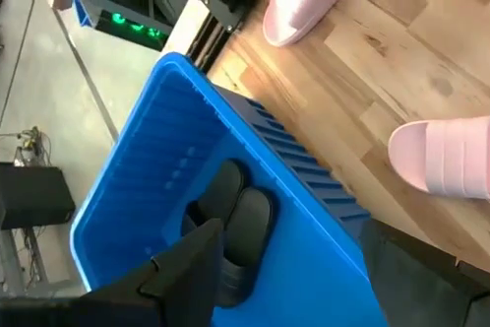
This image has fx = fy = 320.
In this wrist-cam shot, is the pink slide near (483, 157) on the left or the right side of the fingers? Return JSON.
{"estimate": "right"}

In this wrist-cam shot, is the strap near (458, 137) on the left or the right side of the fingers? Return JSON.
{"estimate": "right"}

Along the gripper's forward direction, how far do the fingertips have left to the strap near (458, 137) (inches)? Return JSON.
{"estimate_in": 10.5}

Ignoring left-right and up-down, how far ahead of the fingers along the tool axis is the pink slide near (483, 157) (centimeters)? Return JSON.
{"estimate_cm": 23.9}

